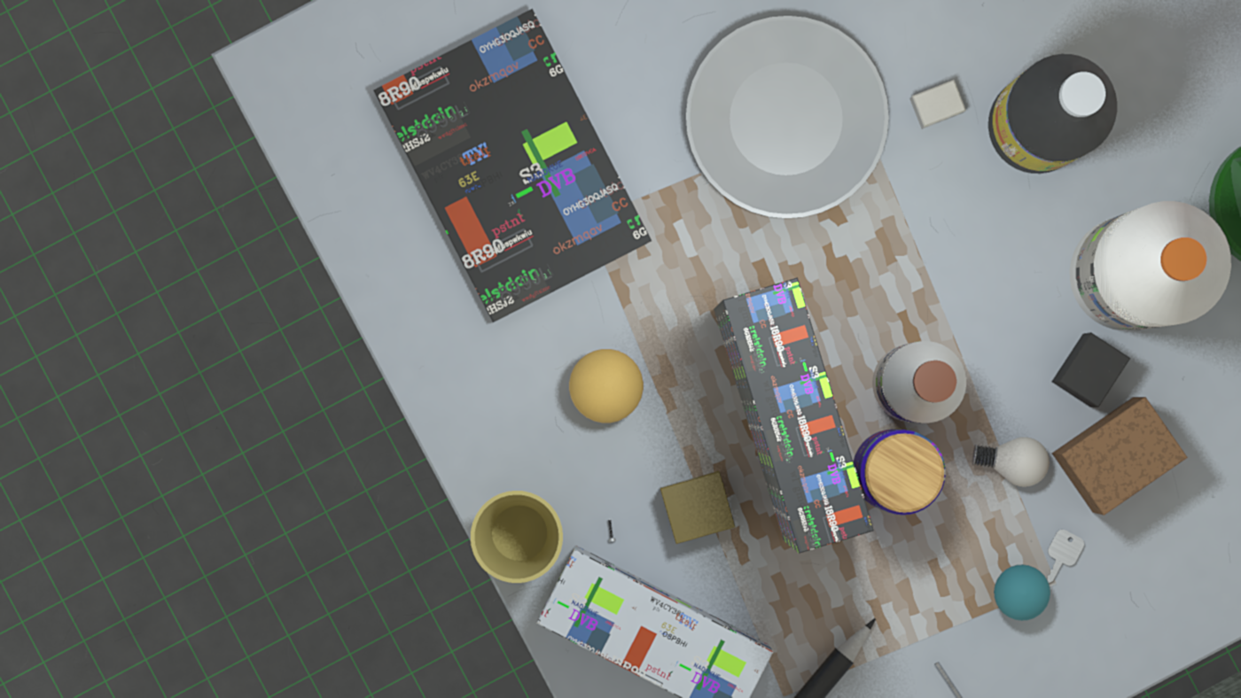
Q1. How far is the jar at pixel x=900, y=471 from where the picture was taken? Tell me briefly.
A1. Close to 2.9 meters.

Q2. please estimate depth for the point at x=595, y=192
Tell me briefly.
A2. Roughly 3.0 meters.

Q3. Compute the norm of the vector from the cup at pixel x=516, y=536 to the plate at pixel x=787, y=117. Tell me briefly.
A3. That's roughly 0.4 meters.

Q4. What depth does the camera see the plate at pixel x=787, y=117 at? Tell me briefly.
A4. Around 3.0 meters.

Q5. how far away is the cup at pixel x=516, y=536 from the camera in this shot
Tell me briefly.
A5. 3.0 meters, roughly.

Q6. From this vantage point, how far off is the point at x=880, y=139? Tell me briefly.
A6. Roughly 3.0 meters.

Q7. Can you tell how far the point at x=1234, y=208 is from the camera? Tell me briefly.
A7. It's about 3.0 meters away.

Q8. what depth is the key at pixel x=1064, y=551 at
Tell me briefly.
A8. Looks like 3.0 meters.

